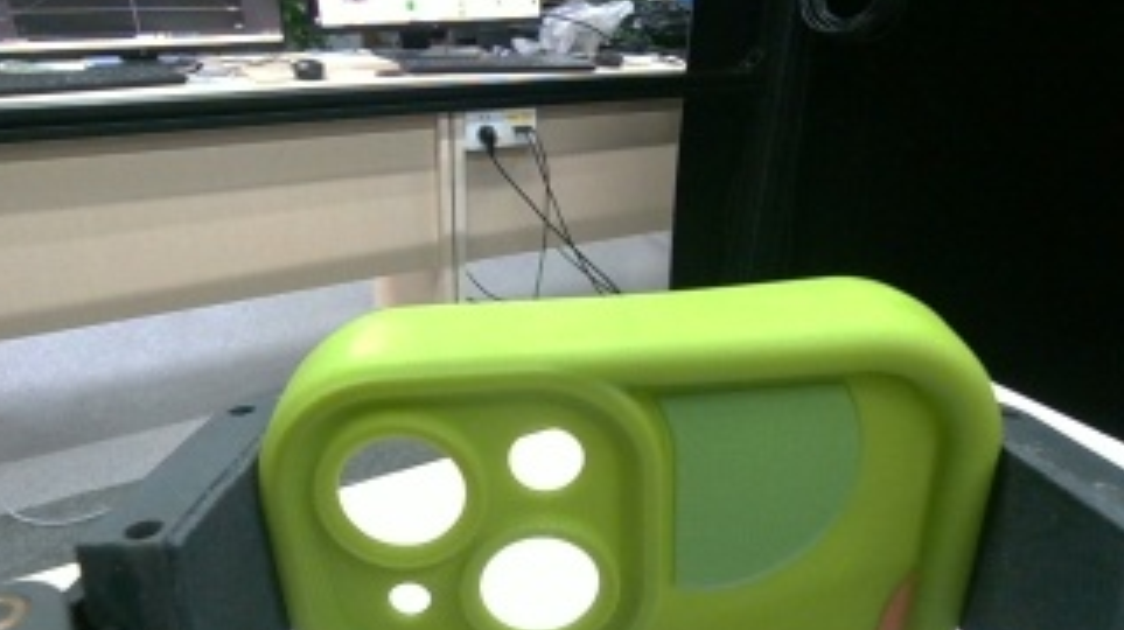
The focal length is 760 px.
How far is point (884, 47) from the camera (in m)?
1.25
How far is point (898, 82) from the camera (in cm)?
124.9
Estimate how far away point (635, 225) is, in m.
2.00
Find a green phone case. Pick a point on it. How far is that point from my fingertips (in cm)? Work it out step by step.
Where the fingertips would meet: at (611, 425), depth ≈ 11.4 cm
Green phone case: at (625, 607), depth ≈ 7.7 cm
Ahead = object depth - fingertip depth = 7.7 - 11.4 = -3.7 cm
Right of the fingertips ≈ -0.2 cm
Down from the fingertips ≈ 1.6 cm
Straight-line distance = √(ahead² + right² + down²) = √((-3.7)² + (-0.2)² + 1.6²) = 4.0 cm
